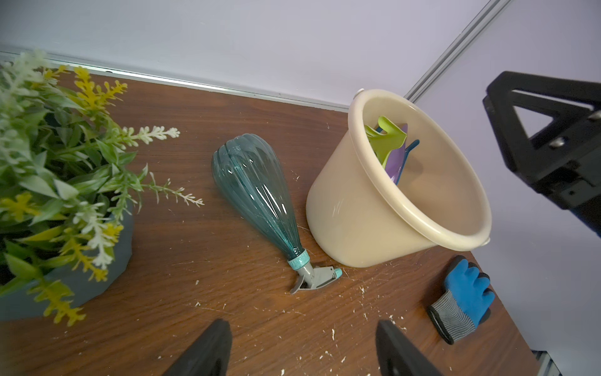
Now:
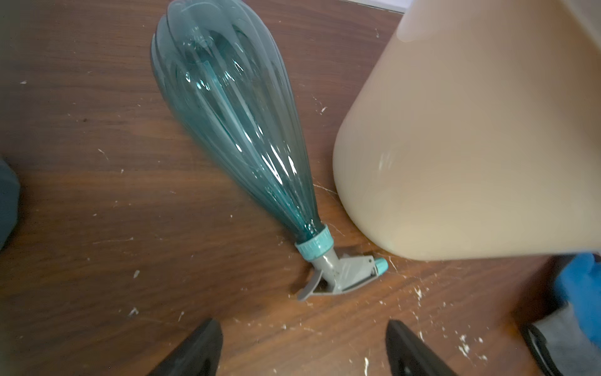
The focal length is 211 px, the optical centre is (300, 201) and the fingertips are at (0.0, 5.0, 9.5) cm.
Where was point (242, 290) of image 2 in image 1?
[258, 290]
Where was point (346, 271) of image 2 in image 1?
[317, 276]
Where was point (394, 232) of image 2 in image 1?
[344, 252]
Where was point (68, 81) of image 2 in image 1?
[146, 169]
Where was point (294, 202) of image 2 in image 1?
[286, 237]
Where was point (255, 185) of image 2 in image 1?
[265, 226]
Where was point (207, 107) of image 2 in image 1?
[243, 188]
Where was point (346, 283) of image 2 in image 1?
[318, 282]
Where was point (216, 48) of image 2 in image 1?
[247, 156]
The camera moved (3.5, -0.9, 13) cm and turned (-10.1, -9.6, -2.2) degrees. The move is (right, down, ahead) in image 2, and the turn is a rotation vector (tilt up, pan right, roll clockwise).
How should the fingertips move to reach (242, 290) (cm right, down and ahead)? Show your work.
In image 1: (258, 290)
Lens distortion: small
With the camera's turn undone = (258, 290) rotated by (10.1, 9.6, 2.2) degrees = (293, 247)
Disparity in x = 293 − 242 = 51 px
Pixels from centre = 293 − 300 = -7 px
Depth = (focal length × move right − pixels from centre × move ahead) ÷ disparity = (211 × 3.5 − (-7) × 13) ÷ 51 = (738.5 − (-91)) ÷ 51 = 829.5 ÷ 51 = 16.3 cm
Right of the camera ≈ -4.5 cm
Down from the camera ≈ 6.4 cm
From the fingertips = (right, down, depth) − fingertips = (-4.5, 6.4, 16.3) − (0.0, 5.0, 9.5) = (-4.5, 1.4, 6.8) cm
If I closed now, would that point be between the fingertips? no
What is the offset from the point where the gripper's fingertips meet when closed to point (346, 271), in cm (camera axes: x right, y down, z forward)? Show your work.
In image 1: (317, 276)
Lens distortion: small, but non-square pixels can throw off triangulation
Depth by eye ≈ 17.9 cm
Right of the camera ≈ 3.9 cm
Down from the camera ≈ 5.5 cm
From the fingertips = (right, down, depth) − fingertips = (3.9, 5.5, 17.9) − (0.0, 5.0, 9.5) = (3.9, 0.5, 8.4) cm
If I closed now, would that point be between the fingertips? no
